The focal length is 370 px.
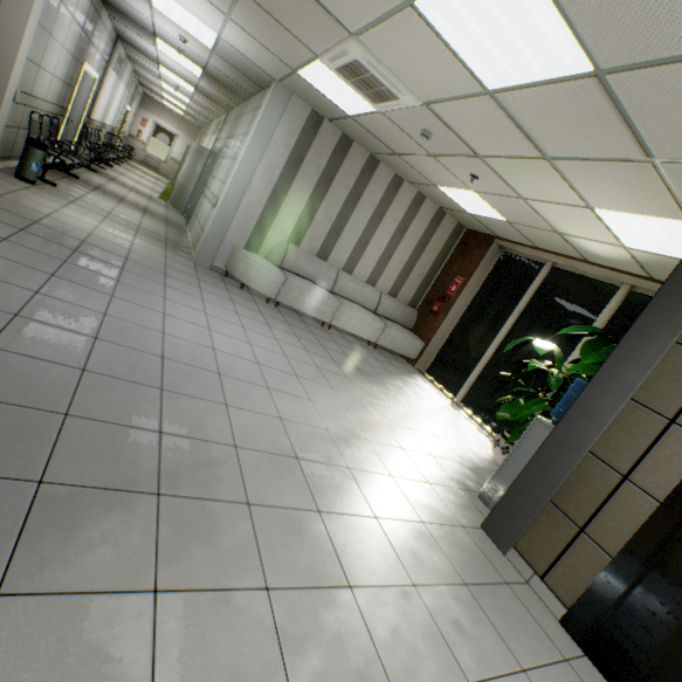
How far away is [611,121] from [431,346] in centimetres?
584

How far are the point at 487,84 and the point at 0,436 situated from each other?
410 cm

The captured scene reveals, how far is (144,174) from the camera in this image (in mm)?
16205

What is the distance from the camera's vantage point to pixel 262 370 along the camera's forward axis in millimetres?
3978

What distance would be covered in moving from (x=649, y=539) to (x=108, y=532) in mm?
3163

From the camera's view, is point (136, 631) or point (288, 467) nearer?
point (136, 631)

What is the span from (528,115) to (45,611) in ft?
14.3

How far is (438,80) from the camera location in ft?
11.4

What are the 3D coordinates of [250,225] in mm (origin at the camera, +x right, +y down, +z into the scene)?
(-1648, -2119, 6774)

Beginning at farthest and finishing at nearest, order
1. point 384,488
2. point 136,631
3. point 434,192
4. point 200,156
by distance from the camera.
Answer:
point 200,156 > point 434,192 > point 384,488 > point 136,631

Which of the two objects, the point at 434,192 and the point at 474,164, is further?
the point at 434,192

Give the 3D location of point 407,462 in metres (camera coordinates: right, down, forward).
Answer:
(0.67, 1.22, 3.81)

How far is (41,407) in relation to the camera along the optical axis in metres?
2.01

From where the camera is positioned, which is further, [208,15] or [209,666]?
[208,15]

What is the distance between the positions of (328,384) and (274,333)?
1.23 m

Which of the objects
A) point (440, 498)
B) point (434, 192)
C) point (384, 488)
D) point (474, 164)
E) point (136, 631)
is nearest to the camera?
point (136, 631)

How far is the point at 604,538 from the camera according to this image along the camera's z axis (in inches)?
106

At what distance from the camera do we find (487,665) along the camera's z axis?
80.7 inches

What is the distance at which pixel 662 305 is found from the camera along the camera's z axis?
9.28 feet

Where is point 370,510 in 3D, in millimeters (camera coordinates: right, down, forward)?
(210, 1227, 2742)

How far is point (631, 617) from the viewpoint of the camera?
2.55 metres

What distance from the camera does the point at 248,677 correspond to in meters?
1.41

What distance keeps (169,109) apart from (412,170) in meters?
19.2
